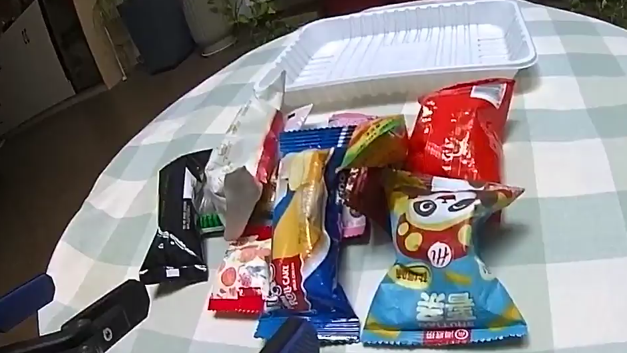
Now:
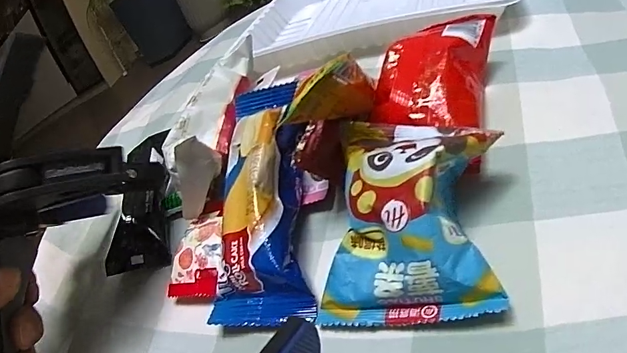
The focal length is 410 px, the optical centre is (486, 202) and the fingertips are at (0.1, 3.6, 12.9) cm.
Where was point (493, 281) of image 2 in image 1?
[515, 311]
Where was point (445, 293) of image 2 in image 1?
[476, 320]
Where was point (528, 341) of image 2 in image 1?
out of view
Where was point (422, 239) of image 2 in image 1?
[463, 275]
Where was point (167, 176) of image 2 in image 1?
[207, 197]
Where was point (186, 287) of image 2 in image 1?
[228, 303]
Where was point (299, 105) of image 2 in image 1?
[358, 155]
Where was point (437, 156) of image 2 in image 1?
[475, 208]
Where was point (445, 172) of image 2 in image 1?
[477, 220]
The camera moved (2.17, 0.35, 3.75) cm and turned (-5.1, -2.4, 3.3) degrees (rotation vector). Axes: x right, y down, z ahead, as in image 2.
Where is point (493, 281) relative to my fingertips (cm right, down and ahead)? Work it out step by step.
Same point in image 1: (515, 311)
Lens distortion: small
Corrected for the turn = (515, 311) rotated by (5.1, 2.4, -3.3) degrees = (537, 271)
Parallax in x = 537 - 493 = 44 px
Pixels from centre = 537 - 486 = 51 px
Depth = (focal length * move right - pixels from centre * move ahead) / parallax = (410 * 2.17 - 51 * 3.75) / 44 = (889.7 - 191.25) / 44 = 698.45 / 44 = 15.9 cm
Right of the camera = (x - centre x) * depth / focal length = (493 - 486) * 15.9 / 410 = 0.3 cm
Down from the camera = (y - centre y) * depth / focal length = (281 - 202) * 15.9 / 410 = 3.1 cm
From the fingertips = (right, down, depth) - fingertips = (0.3, 3.1, 15.9) - (0.1, 3.6, 12.9) = (0.2, -0.5, 3.0) cm
Between the fingers? no
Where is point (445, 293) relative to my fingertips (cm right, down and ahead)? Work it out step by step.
Same point in image 1: (476, 320)
Lens distortion: small
Corrected for the turn = (476, 320) rotated by (5.1, 2.4, -3.3) degrees = (499, 281)
Parallax in x = 499 - 445 = 54 px
Pixels from centre = 499 - 486 = 13 px
Depth = (focal length * move right - pixels from centre * move ahead) / parallax = (410 * 2.17 - 13 * 3.75) / 54 = (889.7 - 48.75) / 54 = 840.95 / 54 = 15.6 cm
Right of the camera = (x - centre x) * depth / focal length = (445 - 486) * 15.6 / 410 = -1.6 cm
Down from the camera = (y - centre y) * depth / focal length = (293 - 202) * 15.6 / 410 = 3.5 cm
From the fingertips = (right, down, depth) - fingertips = (-1.6, 3.5, 15.6) - (0.1, 3.6, 12.9) = (-1.7, -0.1, 2.7) cm
Between the fingers? no
